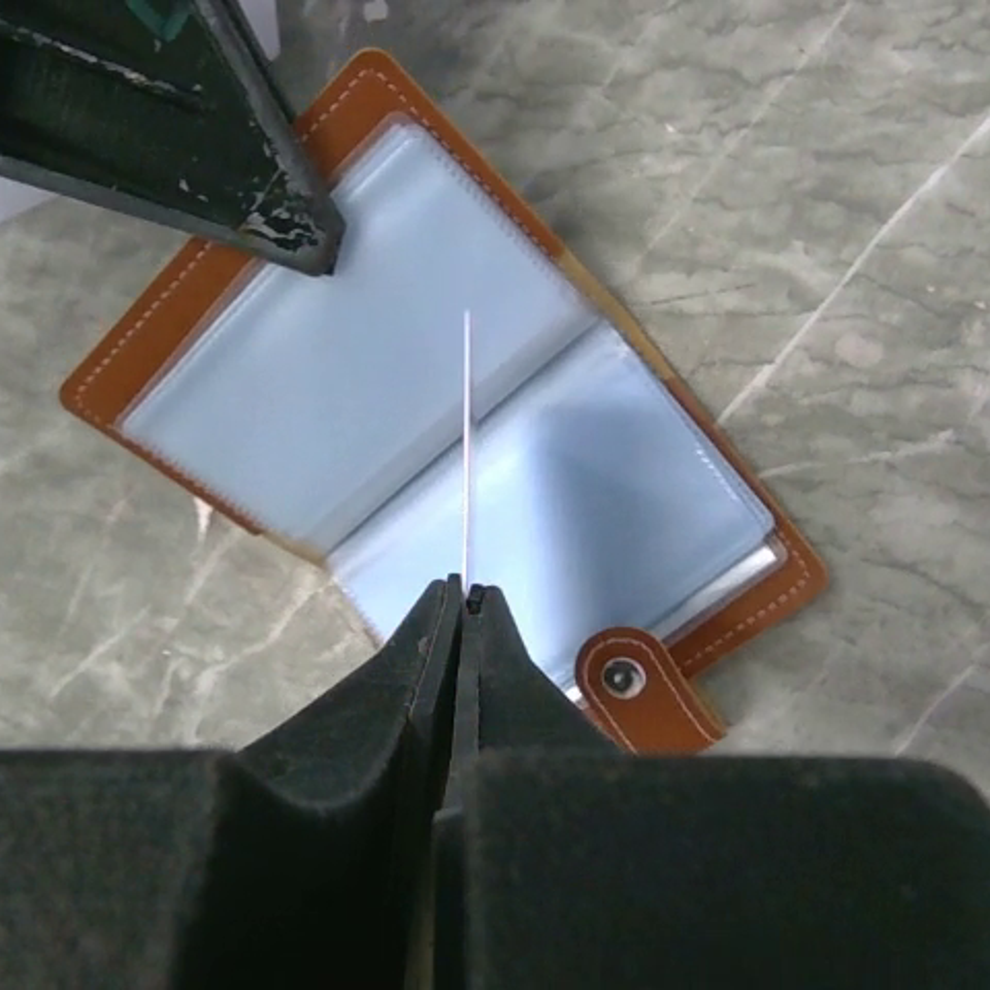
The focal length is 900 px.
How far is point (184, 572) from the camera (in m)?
0.265
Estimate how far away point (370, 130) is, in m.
0.180
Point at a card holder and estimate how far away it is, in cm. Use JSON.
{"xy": [273, 380], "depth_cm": 19.8}
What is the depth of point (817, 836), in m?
0.031
